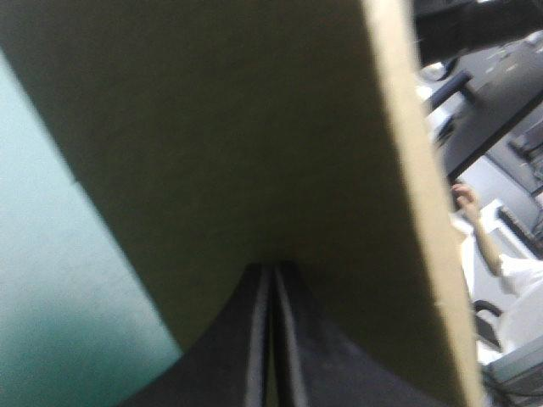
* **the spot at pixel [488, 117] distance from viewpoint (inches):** 37.8
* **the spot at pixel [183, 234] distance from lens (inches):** 5.1
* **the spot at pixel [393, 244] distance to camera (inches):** 4.1
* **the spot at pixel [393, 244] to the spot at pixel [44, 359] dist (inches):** 13.0
